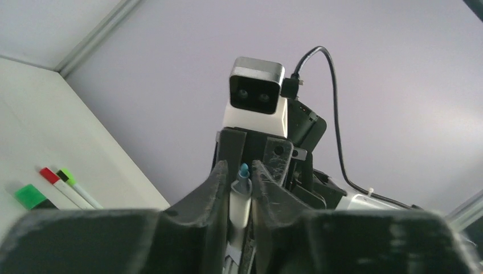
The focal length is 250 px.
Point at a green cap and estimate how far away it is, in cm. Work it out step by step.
Location: (29, 196)
Opposite edges: (21, 188), (37, 204)
Size in pixels = sqrt((37 - 21)^2 + (204 - 188)^2) = 23 px
Actual size ≈ 3.2 cm
Depth = focal length * actual size / size in pixels = 250 * 3.2 / 23 = 34.8 cm
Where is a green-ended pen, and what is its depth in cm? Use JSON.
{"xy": [64, 174], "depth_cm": 42.6}
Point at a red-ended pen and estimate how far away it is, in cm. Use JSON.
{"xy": [45, 172], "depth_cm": 40.2}
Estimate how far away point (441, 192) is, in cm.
65.5
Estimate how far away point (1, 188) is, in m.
0.337
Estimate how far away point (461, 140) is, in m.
0.643
